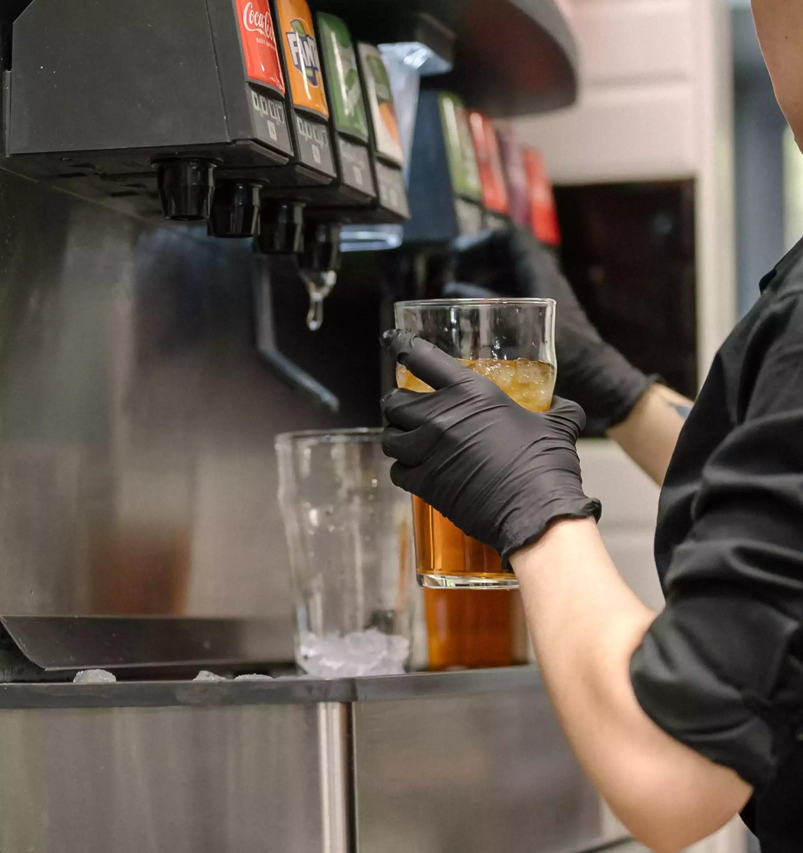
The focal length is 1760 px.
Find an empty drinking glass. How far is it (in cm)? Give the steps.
Pixel: (346, 553)
Opposite edges: (331, 432), (363, 675)
Span in the image = √((363 − 331)² + (675 − 432)²) = 245 px
True span ≈ 15.4 cm
Depth = focal length × true span / span in the image = 1760 × 15.4 / 245 = 110.6 cm
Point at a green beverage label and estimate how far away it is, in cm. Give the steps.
Pixel: (343, 77)
Opposite edges: (328, 15), (357, 138)
Span in the image = √((357 − 328)² + (138 − 15)²) = 126 px
True span ≈ 7.5 cm
Depth = focal length × true span / span in the image = 1760 × 7.5 / 126 = 104.8 cm
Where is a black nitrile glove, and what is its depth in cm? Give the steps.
Pixel: (482, 450)
Opposite edges: (382, 341), (597, 518)
Span in the image = √((597 − 382)² + (518 − 341)²) = 278 px
True span ≈ 14.0 cm
Depth = focal length × true span / span in the image = 1760 × 14.0 / 278 = 88.6 cm
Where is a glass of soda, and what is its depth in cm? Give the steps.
Pixel: (513, 370)
Opposite edges: (452, 588), (498, 299)
Span in the image = √((498 − 452)² + (588 − 299)²) = 293 px
True span ≈ 15.3 cm
Depth = focal length × true span / span in the image = 1760 × 15.3 / 293 = 91.9 cm
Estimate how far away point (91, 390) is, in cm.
105.8
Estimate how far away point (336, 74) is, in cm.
104.0
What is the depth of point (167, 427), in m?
1.133
